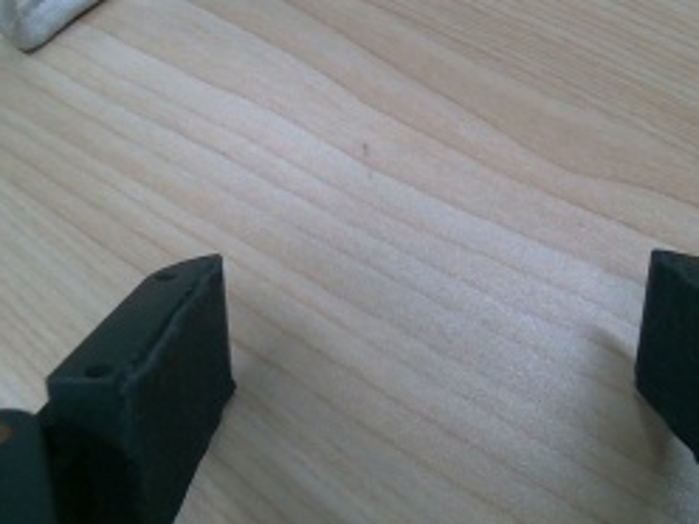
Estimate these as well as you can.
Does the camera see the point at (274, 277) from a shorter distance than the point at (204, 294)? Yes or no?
no
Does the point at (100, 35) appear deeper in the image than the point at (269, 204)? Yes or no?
yes
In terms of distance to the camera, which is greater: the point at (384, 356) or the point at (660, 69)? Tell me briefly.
Probably the point at (660, 69).
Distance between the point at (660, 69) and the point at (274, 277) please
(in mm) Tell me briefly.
Around 102 millimeters, point to point.
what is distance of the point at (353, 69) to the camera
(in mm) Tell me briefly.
That's 142 millimeters.
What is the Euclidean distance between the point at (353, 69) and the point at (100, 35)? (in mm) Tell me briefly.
They're about 63 millimeters apart.
